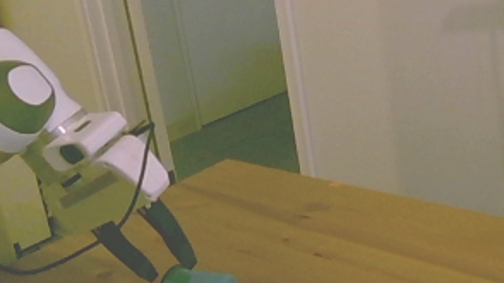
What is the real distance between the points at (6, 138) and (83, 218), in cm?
20.1
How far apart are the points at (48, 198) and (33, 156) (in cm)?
10.5
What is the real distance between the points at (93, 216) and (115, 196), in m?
0.07
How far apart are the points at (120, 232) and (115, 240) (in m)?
0.01
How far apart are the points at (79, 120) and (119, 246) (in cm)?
17.5
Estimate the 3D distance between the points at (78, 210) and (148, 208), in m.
0.12
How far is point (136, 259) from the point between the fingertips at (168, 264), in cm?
4.8
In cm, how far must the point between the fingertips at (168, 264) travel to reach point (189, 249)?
4.9
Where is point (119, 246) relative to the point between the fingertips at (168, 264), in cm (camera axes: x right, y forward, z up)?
-6.3, 0.7, 2.2
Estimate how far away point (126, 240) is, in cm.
84.8
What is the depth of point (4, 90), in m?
0.66
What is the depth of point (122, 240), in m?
0.84
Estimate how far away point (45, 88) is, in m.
0.71
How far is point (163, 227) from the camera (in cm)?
78.2
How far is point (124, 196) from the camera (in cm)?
76.0
